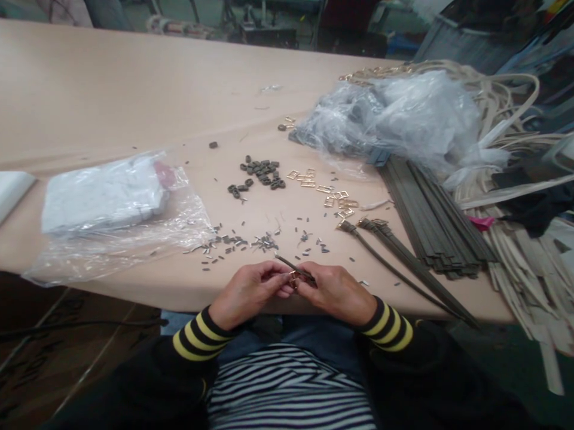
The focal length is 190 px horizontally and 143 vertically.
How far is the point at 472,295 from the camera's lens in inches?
11.38

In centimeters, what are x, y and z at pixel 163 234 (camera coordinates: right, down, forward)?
(-20.5, 4.2, 31.4)

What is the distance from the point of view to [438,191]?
367 mm

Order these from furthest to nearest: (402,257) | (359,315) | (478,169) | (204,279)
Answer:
(478,169) → (402,257) → (204,279) → (359,315)

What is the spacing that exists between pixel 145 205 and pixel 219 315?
0.248 m

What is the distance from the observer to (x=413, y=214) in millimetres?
352

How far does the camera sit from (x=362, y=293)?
0.210 m

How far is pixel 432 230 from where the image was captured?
328mm

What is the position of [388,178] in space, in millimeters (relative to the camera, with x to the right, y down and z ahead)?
(220, -106, 412)

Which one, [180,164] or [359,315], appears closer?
[359,315]

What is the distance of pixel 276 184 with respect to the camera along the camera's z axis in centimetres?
38.3

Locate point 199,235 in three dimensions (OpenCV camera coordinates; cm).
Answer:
(-14.7, 4.6, 31.8)

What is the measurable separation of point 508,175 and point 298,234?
15.61 inches

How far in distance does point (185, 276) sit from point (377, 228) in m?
0.325

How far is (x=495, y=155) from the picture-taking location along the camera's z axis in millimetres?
373

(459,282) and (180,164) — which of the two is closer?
(459,282)

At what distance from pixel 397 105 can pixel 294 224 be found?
381 millimetres

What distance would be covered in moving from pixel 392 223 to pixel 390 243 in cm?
5.9

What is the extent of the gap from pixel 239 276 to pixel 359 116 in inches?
18.34

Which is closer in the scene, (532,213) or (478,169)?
(532,213)

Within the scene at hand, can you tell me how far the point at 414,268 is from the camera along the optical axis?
0.306 m

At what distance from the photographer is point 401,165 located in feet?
1.370

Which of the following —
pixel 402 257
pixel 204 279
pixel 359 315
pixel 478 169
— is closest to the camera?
pixel 359 315
